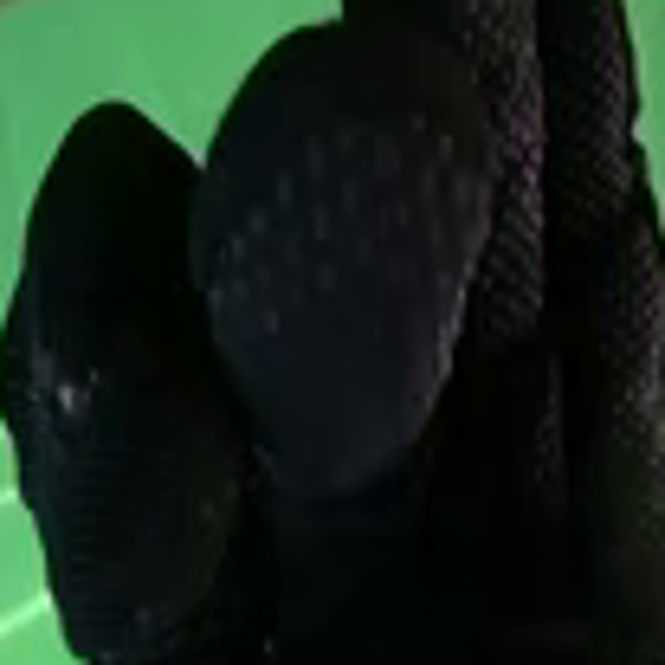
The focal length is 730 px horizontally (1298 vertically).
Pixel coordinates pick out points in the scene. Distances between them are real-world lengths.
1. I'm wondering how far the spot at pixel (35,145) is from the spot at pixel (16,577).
23.8 centimetres.
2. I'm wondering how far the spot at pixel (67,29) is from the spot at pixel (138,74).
6.8 centimetres.
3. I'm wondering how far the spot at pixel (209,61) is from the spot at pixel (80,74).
12.4 centimetres.
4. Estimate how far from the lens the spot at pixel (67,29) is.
72.0 centimetres.
